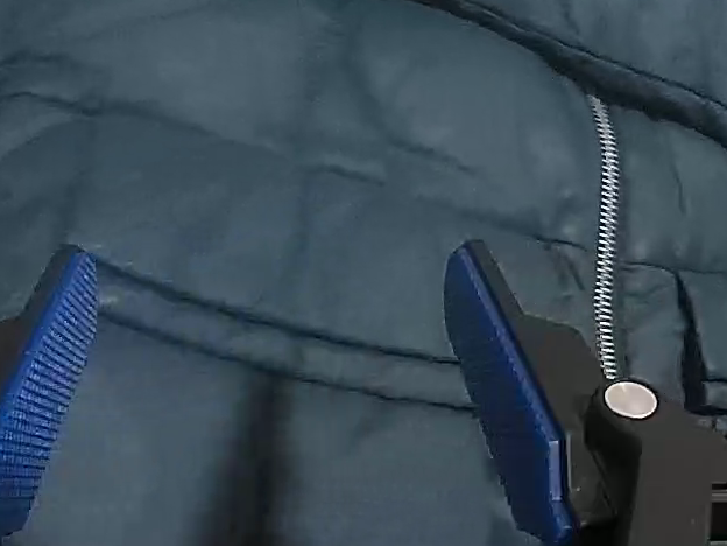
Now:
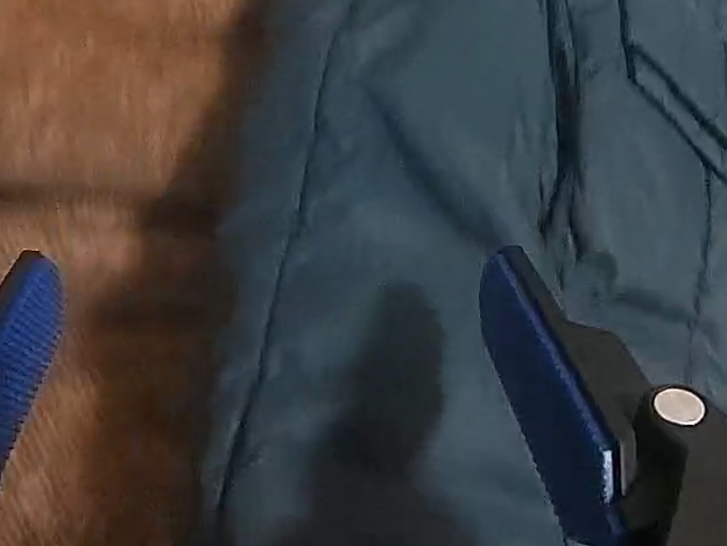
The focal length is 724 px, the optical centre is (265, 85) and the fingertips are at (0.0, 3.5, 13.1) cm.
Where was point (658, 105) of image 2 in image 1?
[130, 323]
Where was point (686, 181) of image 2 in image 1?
[200, 409]
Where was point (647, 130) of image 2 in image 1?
[102, 362]
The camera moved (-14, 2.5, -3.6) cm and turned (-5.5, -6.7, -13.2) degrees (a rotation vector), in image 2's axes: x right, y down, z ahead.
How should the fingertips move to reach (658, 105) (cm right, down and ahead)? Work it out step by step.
In image 1: (130, 323)
Lens distortion: too large to triangulate
Depth by eye ~ 19.9 cm
Right of the camera ~ 12.1 cm
Down from the camera ~ 0.6 cm
From the fingertips = (right, down, depth) - fingertips = (12.1, 0.6, 19.9) - (0.0, 3.5, 13.1) = (12.1, -2.9, 6.8) cm
Would the fingertips close on that exact spot? no
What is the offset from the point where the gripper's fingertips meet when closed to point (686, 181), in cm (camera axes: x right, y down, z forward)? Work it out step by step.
In image 1: (200, 409)
Lens distortion: too large to triangulate
Depth by eye ~ 19.5 cm
Right of the camera ~ 13.1 cm
Down from the camera ~ 3.0 cm
From the fingertips = (right, down, depth) - fingertips = (13.1, 3.0, 19.5) - (0.0, 3.5, 13.1) = (13.1, -0.5, 6.4) cm
Would the fingertips close on that exact spot? no
